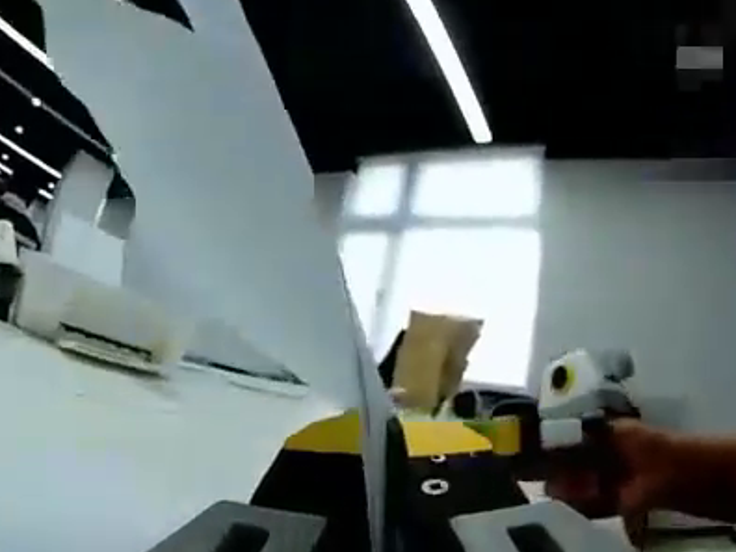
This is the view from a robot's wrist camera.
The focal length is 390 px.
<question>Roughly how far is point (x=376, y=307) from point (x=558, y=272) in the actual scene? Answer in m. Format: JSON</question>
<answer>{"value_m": 1.37}</answer>
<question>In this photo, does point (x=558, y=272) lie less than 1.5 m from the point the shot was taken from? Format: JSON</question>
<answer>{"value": false}</answer>
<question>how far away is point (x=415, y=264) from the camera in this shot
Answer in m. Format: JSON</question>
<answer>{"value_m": 2.98}</answer>
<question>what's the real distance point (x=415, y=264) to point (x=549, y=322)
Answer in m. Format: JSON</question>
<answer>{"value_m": 1.10}</answer>
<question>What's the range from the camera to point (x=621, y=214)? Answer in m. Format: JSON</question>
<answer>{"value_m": 2.27}</answer>
